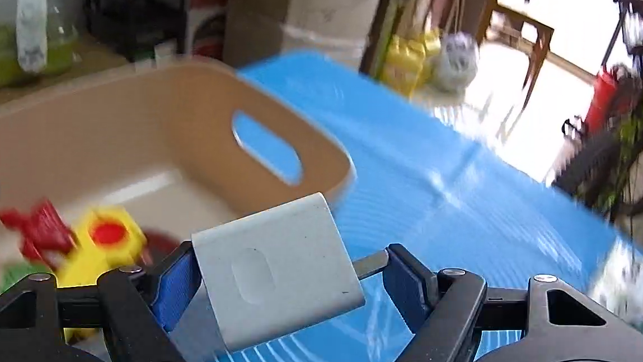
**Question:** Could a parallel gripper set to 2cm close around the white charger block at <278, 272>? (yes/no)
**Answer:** no

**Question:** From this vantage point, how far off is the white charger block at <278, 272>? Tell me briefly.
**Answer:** The white charger block at <278, 272> appears at a camera distance of 12.0cm.

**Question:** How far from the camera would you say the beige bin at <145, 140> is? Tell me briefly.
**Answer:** In this image, the depth of the beige bin at <145, 140> is roughly 37.0cm.

